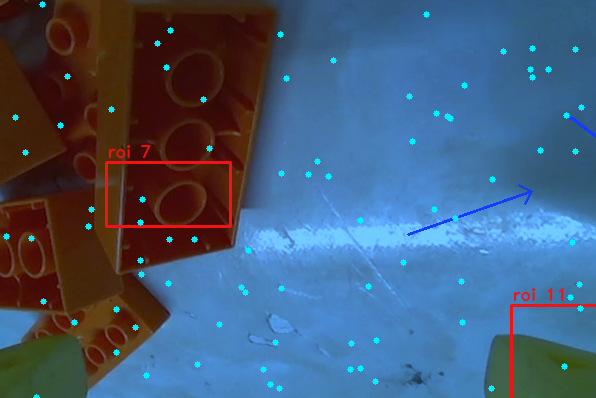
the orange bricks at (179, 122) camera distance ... 0.118 metres
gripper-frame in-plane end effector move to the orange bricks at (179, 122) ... 0.023 metres to the left / 0.028 metres up
